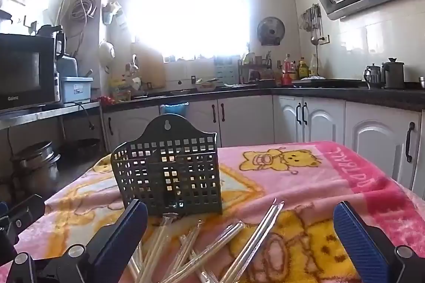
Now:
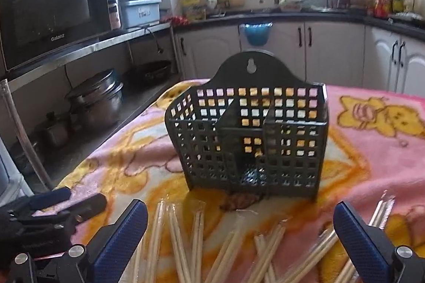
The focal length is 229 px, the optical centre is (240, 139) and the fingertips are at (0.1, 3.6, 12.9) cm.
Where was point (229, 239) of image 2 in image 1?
[161, 237]
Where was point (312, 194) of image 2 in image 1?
[219, 209]
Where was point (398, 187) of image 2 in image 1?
[287, 196]
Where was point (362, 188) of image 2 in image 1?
[257, 201]
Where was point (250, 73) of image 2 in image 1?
[166, 130]
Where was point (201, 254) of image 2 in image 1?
[141, 250]
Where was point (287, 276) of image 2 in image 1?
[205, 250]
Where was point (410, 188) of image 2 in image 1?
[298, 194]
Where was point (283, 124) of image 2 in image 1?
[189, 156]
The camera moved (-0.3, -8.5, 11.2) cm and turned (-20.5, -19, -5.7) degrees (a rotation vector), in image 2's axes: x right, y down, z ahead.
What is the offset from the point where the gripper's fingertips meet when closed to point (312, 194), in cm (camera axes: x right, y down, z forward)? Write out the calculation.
Match in image 1: (219, 209)
Lens distortion: small
Without the rotation = (219, 209) rotated by (20.5, 19, 5.7) degrees = (293, 126)
Shift in y = 126 - 194 = -68 px
Pixels from centre = 126 - 139 = -13 px
Depth = (focal length * move down - pixels from centre * move ahead) / shift = (229 * (-8.5) - (-13) * 11.2) / (-68) = (-1946.5 - (-145.6)) / (-68) = -1800.9 / (-68) = 26.5 cm
Right of the camera: about 8.8 cm
Down from the camera: about 6.7 cm
From the fingertips = (right, down, depth) - fingertips = (8.8, 6.7, 26.5) - (0.1, 3.6, 12.9) = (8.7, 3.1, 13.6) cm
If I closed now, would that point be between the fingertips? no
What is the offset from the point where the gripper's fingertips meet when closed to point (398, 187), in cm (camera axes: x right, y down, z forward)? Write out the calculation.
Match in image 1: (287, 196)
Lens distortion: too large to triangulate
Estimated depth: about 24.1 cm
Right of the camera: about 20.4 cm
Down from the camera: about 6.2 cm
From the fingertips = (right, down, depth) - fingertips = (20.4, 6.2, 24.1) - (0.1, 3.6, 12.9) = (20.3, 2.6, 11.2) cm
If I closed now, would that point be between the fingertips? no
